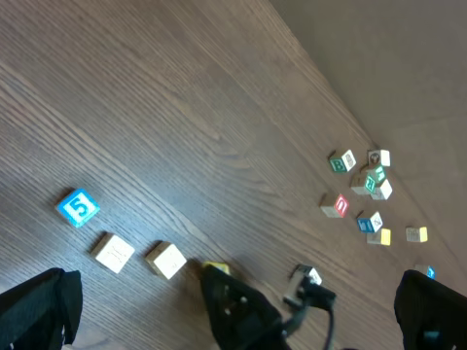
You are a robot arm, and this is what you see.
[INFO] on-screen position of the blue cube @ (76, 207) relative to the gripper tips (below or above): above
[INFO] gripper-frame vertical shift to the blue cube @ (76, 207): 9.3 cm down
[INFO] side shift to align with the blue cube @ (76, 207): 14.8 cm left
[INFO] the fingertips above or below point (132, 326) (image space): above
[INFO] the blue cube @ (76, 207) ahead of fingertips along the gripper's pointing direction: 19.5 cm
